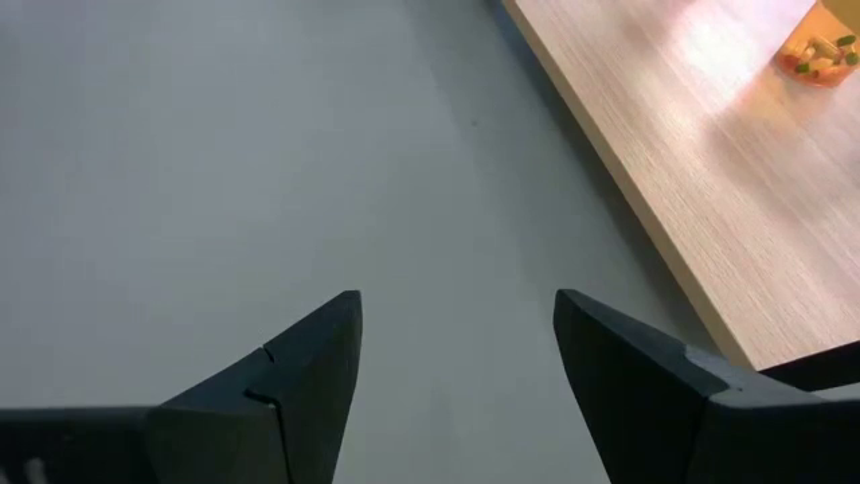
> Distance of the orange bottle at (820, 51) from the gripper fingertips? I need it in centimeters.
roughly 27.8 cm
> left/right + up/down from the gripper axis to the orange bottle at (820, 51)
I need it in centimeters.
right 21.0 cm; up 7.0 cm
